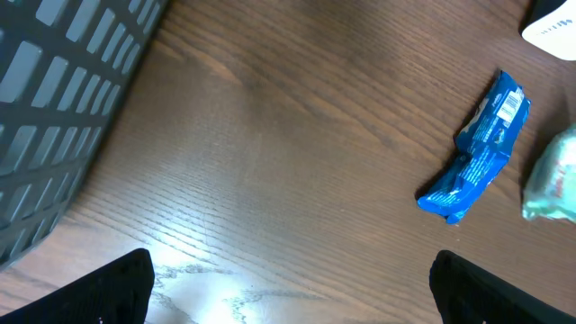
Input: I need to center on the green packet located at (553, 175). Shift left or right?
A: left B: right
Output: B
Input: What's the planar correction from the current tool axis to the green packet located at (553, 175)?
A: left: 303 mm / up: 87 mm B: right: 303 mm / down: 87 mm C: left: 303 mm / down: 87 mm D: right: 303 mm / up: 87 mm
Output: B
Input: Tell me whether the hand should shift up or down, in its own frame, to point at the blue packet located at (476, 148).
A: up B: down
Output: B
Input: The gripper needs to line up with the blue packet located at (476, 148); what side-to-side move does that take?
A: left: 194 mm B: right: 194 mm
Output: B
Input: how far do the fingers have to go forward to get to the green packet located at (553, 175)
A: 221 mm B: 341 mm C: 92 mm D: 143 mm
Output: A
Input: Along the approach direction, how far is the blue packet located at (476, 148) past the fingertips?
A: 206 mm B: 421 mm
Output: A
